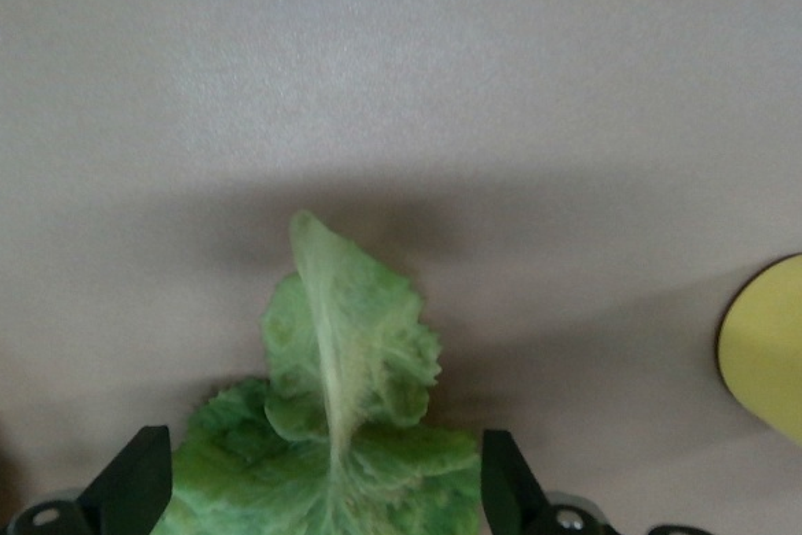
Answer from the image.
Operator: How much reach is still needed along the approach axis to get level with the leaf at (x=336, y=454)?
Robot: Something like 12 mm.
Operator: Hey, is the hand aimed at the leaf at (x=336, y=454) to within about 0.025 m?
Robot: yes
